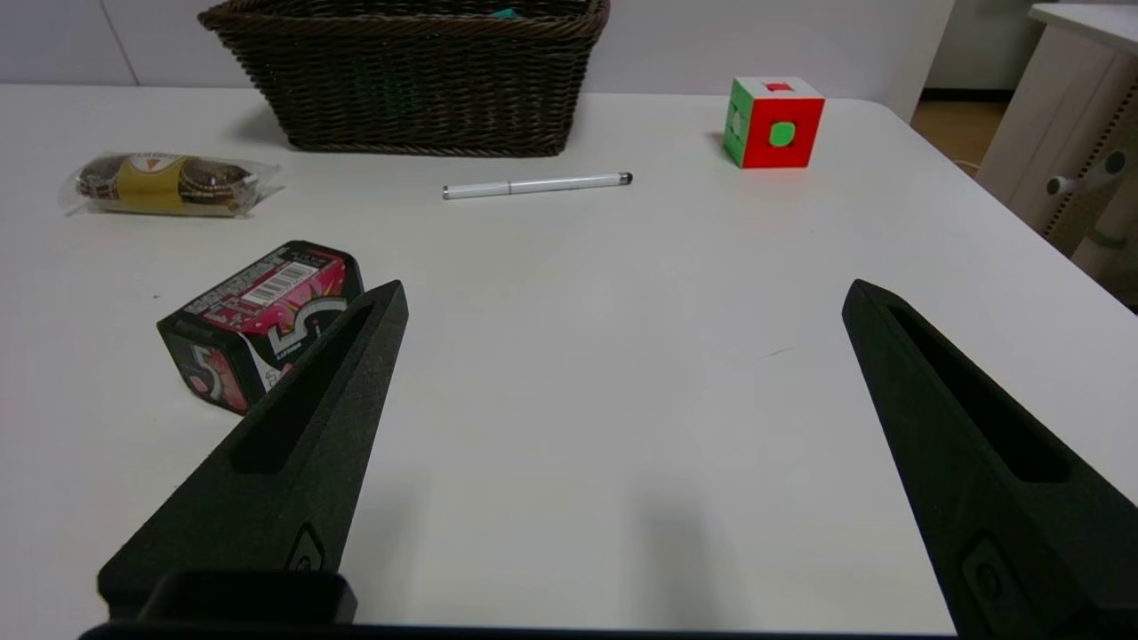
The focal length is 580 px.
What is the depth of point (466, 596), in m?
0.190
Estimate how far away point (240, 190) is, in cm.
37.5
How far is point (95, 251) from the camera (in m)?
0.348
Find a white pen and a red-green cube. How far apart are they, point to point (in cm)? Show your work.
White pen: pixel (539, 185), depth ≈ 42.0 cm
Red-green cube: pixel (773, 123), depth ≈ 44.3 cm
Difference in the image plane ≈ 18.7 cm
Depth difference = 44.3 − 42.0 = 2.3 cm
Total distance = √(difference in the image plane² + depth difference²) = √(18.7² + 2.3²) = 18.8 cm
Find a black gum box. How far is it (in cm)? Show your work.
Location: (258, 320)
Edges: (184, 380), (357, 265)
Apparent size = √((357 − 184)² + (380 − 265)²) = 208 px
Physical size ≈ 8.7 cm
Depth = focal length × physical size ÷ apparent size = 580 × 8.7 ÷ 208 = 24.3 cm
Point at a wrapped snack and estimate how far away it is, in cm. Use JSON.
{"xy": [164, 182], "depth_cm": 36.9}
